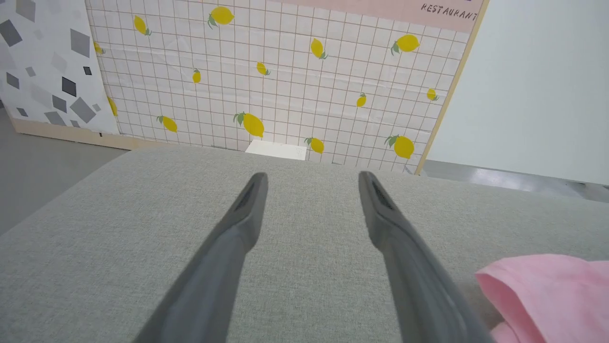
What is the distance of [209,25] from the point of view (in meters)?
0.74

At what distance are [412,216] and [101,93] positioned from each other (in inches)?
44.84

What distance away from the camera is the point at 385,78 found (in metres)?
0.78

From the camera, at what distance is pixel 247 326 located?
17.5cm

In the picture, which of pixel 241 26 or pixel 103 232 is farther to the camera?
pixel 241 26

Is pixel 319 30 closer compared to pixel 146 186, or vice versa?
pixel 146 186

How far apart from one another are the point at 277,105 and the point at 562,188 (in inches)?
59.32

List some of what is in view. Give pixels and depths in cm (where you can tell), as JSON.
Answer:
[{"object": "lemon-print grid panel", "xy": [285, 81], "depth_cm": 81.2}, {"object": "garment", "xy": [547, 295]}]

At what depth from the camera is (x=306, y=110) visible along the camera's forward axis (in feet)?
2.82

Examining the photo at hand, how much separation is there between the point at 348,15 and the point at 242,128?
0.53 m

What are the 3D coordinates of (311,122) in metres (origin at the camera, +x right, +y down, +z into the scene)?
(0.032, -0.154, 0.882)

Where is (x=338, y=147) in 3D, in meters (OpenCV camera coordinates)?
(0.139, -0.060, 0.925)

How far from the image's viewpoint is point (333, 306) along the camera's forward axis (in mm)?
194

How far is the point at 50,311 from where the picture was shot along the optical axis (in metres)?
0.17

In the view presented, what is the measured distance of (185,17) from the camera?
0.73 m

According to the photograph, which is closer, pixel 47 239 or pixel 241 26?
pixel 47 239

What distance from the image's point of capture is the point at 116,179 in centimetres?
32.4

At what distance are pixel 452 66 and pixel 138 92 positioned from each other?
1.12 m
